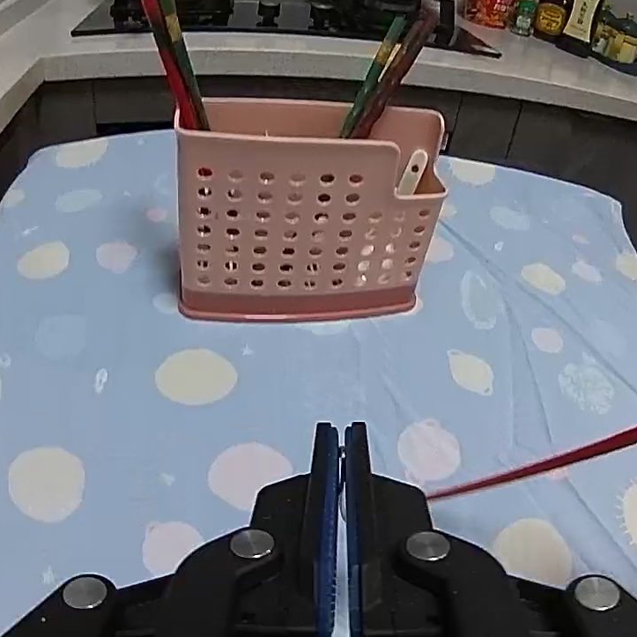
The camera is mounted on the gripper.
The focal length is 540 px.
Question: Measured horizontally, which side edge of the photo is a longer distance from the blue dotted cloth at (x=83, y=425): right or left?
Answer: right

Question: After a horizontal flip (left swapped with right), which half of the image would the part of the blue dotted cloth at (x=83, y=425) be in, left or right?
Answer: right

